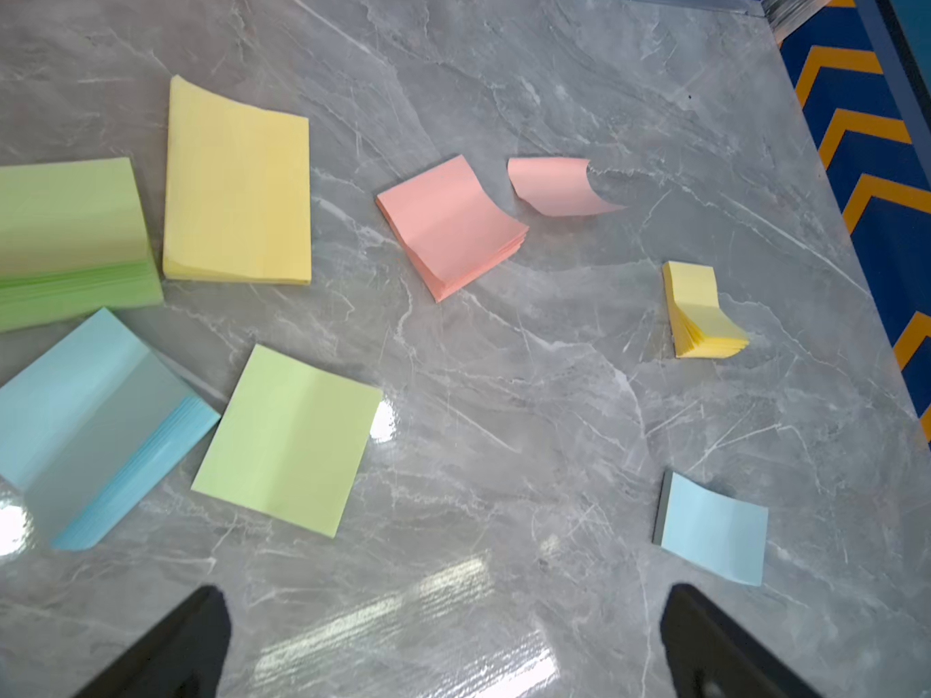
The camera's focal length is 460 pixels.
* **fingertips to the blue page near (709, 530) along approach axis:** 18.5 cm
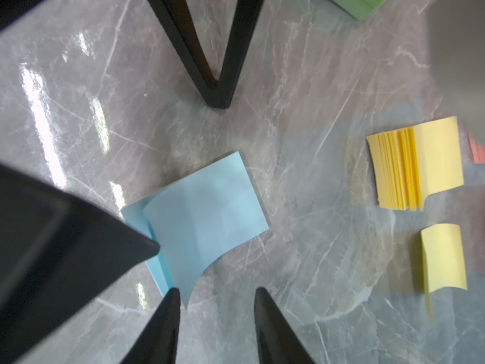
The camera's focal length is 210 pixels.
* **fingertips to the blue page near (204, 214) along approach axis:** 4.4 cm
